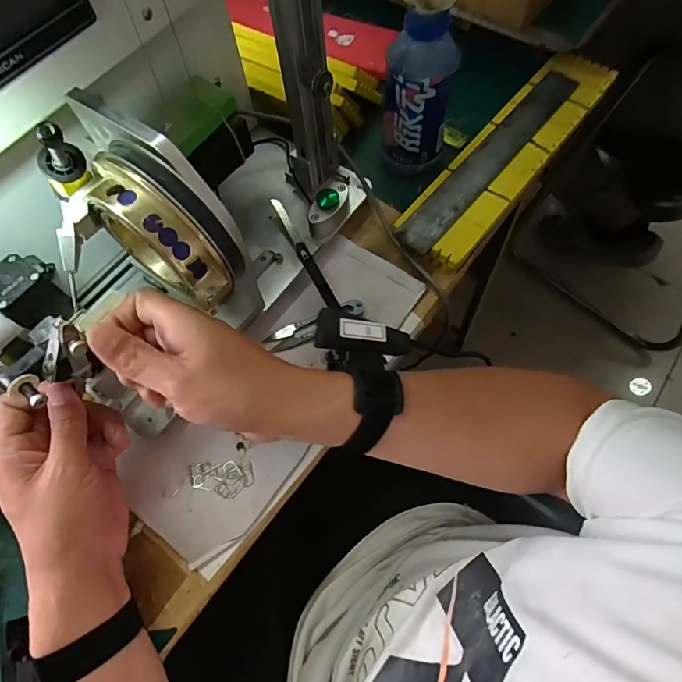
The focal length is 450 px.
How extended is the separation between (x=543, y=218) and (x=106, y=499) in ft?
3.724

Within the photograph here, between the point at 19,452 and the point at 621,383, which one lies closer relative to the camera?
the point at 19,452

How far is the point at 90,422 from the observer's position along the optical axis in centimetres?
34.7

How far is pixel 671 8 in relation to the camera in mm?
647

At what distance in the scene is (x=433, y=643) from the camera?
1.120ft

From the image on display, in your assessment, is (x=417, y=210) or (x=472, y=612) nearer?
(x=472, y=612)

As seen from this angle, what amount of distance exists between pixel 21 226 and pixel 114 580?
0.969ft

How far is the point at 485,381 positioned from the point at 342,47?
494 millimetres

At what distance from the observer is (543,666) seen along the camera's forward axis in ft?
0.767

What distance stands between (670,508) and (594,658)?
9.3 centimetres

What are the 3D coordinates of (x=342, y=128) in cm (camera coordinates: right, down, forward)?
(0.2, -25.4, 53.7)

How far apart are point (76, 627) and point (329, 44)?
26.70 inches

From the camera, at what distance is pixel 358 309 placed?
0.447 m

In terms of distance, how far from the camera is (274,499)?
38.2cm

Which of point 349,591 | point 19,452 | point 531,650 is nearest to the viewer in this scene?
point 531,650

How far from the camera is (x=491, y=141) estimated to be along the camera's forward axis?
0.496 meters

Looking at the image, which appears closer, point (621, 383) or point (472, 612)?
point (472, 612)

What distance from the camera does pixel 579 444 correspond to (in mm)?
325

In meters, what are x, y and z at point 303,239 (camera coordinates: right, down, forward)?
(-0.039, -0.105, 0.468)

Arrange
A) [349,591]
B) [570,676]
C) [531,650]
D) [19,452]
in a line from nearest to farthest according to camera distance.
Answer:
[570,676] < [531,650] < [19,452] < [349,591]

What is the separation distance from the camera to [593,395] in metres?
0.346

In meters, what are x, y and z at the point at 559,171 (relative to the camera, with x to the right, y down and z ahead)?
(0.488, -0.379, 1.005)
